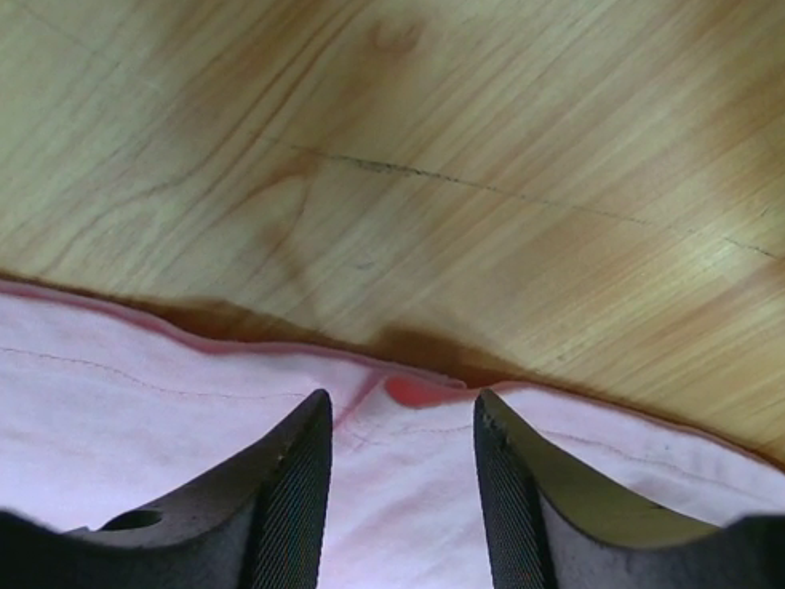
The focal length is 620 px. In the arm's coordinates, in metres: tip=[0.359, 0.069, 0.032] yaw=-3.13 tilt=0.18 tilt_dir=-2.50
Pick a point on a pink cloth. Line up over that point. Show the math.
Pink cloth: at (58, 408)
Where the gripper would land: (400, 390)
Gap right in the image ≈ -0.083 m
Gap up in the image ≈ 0.000 m
Image right, in the arm's axes = (cos(yaw), sin(yaw)) = (cos(-3.13), sin(-3.13)) = (-1.000, -0.012)
Image up, in the arm's axes = (-sin(yaw), cos(yaw)) = (0.012, -1.000)
Move = gap right * image right + gap up * image up = -0.083 * (-1.000, -0.012) + 0.000 * (0.012, -1.000) = (0.083, 0.001) m
Target = tip + move = (0.359, 0.069) + (0.083, 0.001) = (0.442, 0.070) m
Length of the move = sqrt(0.083^2 + 0.001^2) = 0.083 m
Already lined up (within 0.02 m)? 0.083 >= 0.02, so no
